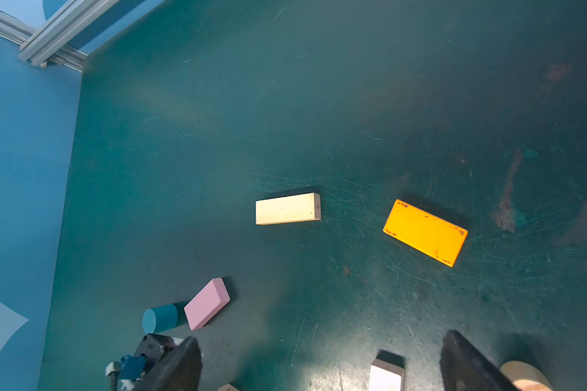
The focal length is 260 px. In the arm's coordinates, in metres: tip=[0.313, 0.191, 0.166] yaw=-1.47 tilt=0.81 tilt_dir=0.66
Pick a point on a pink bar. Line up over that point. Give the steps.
Pink bar: at (211, 298)
Spot straight below the gripper: (399, 292)
Offset right in the image ≈ -0.211 m
Offset up in the image ≈ -0.016 m
Image right, in the arm's axes = (cos(yaw), sin(yaw)) = (cos(-1.47), sin(-1.47)) = (0.101, -0.995)
Image up, in the arm's axes = (-sin(yaw), cos(yaw)) = (0.995, 0.101)
Move = offset right × image right + offset up × image up = -0.211 × (0.101, -0.995) + (-0.016) × (0.995, 0.101) = (-0.037, 0.208) m
New position = tip + move = (0.313, 0.191) + (-0.037, 0.208) = (0.276, 0.399) m
Length of the move = √((-0.037)² + 0.208²) = 0.211 m
Lined up before the move (within 0.02 m)? 0.211 ≥ 0.02, so no
